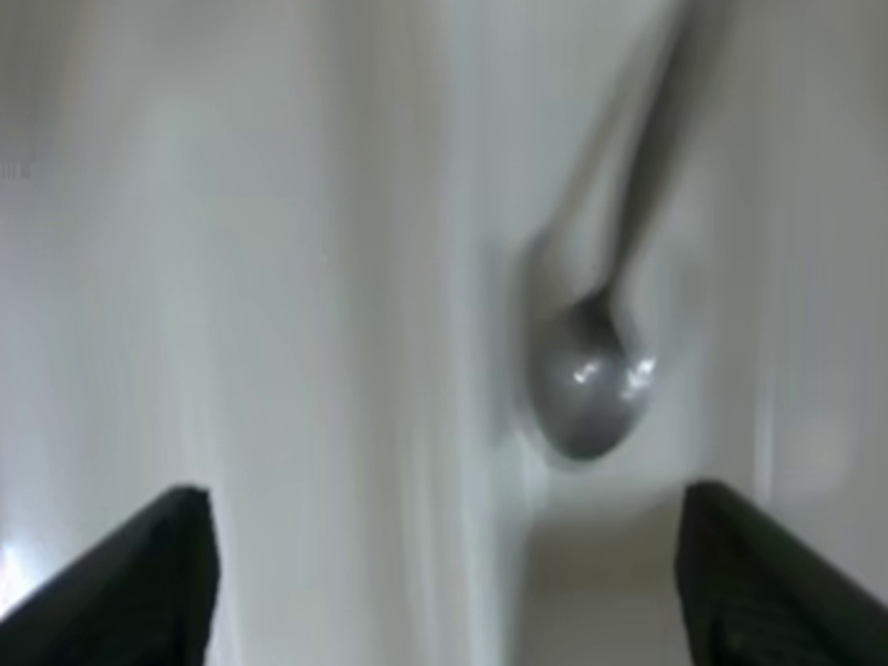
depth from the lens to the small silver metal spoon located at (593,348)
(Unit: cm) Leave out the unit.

19.4

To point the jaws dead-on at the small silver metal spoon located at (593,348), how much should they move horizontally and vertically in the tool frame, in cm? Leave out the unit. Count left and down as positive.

(-3.3, 3.7)

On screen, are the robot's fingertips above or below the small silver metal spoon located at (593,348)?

below

